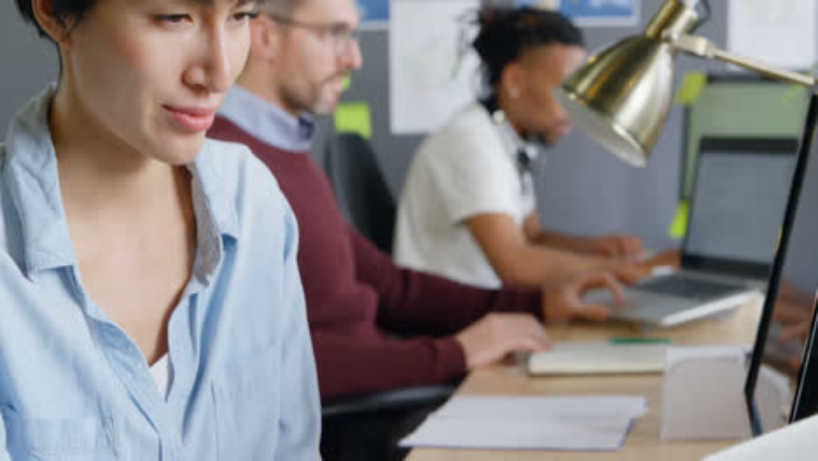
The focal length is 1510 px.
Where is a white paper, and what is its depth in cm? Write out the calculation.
Location: (530, 423)
Edges: (401, 440), (645, 411)
Apparent span = √((645 - 401)² + (440 - 411)²) = 246 px
Physical span ≈ 29.4 cm
Depth = focal length × physical span / apparent span = 1510 × 29.4 / 246 = 180.5 cm
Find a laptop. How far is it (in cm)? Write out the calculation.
Location: (720, 234)
Edges: (659, 325), (783, 138)
Apparent span = √((783 - 659)² + (325 - 138)²) = 224 px
Physical span ≈ 36.1 cm
Depth = focal length × physical span / apparent span = 1510 × 36.1 / 224 = 243.4 cm
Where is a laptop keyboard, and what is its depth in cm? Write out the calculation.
Location: (687, 287)
Edges: (638, 285), (740, 288)
Apparent span = √((740 - 638)² + (288 - 285)²) = 102 px
Physical span ≈ 16.2 cm
Depth = focal length × physical span / apparent span = 1510 × 16.2 / 102 = 239.8 cm
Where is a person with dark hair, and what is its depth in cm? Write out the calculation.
Location: (499, 163)
Edges: (481, 285), (526, 9)
Apparent span = √((526 - 481)² + (285 - 9)²) = 280 px
Physical span ≈ 52.1 cm
Depth = focal length × physical span / apparent span = 1510 × 52.1 / 280 = 281.0 cm
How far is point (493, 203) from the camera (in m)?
2.66
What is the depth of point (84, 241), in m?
1.60
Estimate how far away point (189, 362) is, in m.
1.65
